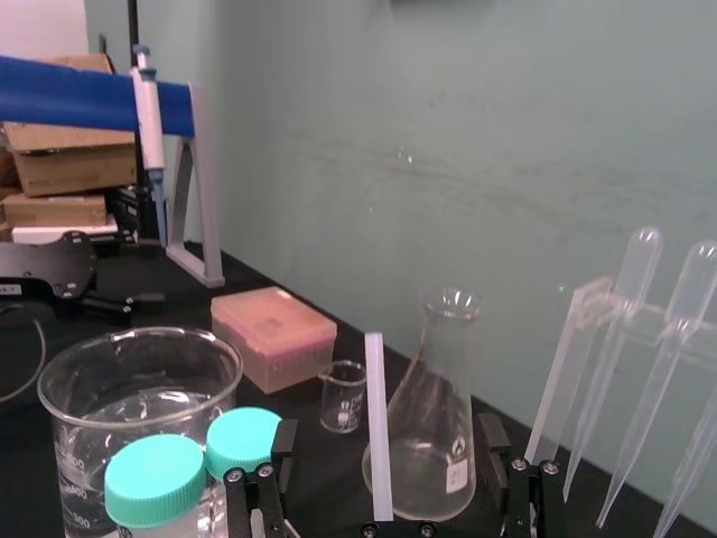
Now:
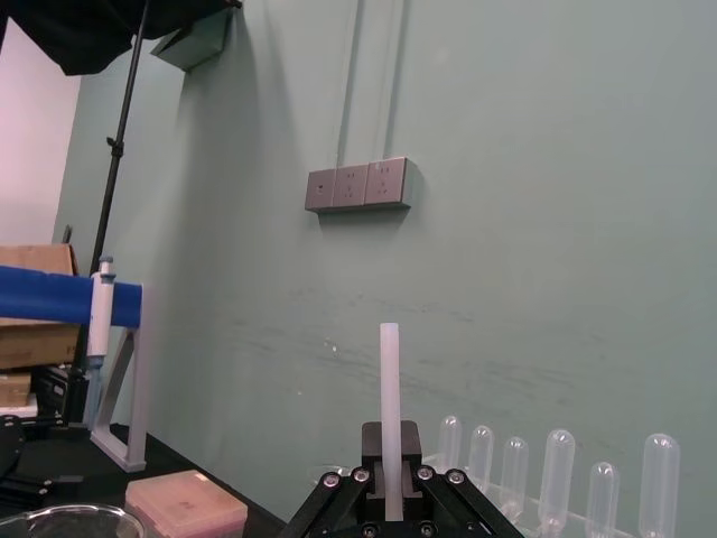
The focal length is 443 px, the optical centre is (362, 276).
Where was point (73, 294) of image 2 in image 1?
[114, 95]
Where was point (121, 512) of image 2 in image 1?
[211, 337]
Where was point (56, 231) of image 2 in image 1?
[90, 40]
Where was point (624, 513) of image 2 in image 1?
out of view
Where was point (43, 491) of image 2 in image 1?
[126, 309]
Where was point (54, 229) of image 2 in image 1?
[88, 38]
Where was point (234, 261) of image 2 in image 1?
[287, 60]
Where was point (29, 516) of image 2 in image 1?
[113, 338]
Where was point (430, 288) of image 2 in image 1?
[536, 77]
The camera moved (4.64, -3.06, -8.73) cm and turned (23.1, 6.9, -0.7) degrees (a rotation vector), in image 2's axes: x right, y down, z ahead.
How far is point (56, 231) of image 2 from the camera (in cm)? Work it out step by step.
In image 1: (90, 40)
Lens distortion: small
Corrected for the turn = (90, 40) rotated by (-23.1, -6.9, 0.7) degrees = (52, 225)
Disparity in y = 225 − 231 = -6 px, too small to triangulate
Estimated depth ≈ 240.0 cm
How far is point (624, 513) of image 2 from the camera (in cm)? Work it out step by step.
In image 1: out of view, so can't triangulate
Estimated depth ≈ 56.5 cm
